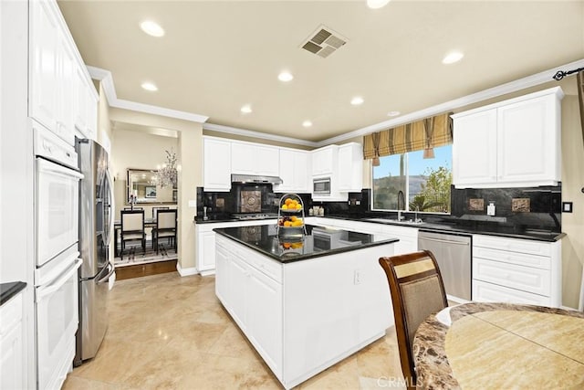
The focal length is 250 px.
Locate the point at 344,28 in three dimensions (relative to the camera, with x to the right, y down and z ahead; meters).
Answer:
(0.42, -1.33, 1.97)

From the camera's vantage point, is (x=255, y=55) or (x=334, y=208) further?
(x=334, y=208)

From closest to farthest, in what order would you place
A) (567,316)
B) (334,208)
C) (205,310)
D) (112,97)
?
(567,316) < (205,310) < (112,97) < (334,208)

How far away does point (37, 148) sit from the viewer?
1176 mm

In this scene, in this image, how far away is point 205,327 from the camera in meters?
2.39

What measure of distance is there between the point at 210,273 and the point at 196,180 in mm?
1553

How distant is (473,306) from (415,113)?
3.54 meters

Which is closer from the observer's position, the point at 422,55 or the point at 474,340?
the point at 474,340

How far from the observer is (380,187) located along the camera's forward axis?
4.79 metres

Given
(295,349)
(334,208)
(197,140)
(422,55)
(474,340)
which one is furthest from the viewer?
(334,208)

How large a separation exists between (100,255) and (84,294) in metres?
0.31

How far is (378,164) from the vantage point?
4.74m

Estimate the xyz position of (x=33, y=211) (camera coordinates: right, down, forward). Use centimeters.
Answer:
(-122, 8, 117)

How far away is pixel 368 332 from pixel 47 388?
2072 millimetres

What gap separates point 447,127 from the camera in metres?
3.54

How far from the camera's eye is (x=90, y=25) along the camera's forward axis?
1.94m

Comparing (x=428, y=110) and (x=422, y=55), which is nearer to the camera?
(x=422, y=55)

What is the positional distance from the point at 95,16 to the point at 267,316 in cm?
255

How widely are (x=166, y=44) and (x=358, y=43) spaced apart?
168 centimetres

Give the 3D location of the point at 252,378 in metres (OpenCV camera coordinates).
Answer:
(-0.28, 1.27, 1.71)

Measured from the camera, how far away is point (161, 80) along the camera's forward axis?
2.87 m

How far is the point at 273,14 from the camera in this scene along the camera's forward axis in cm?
182

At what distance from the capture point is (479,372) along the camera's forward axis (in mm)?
671
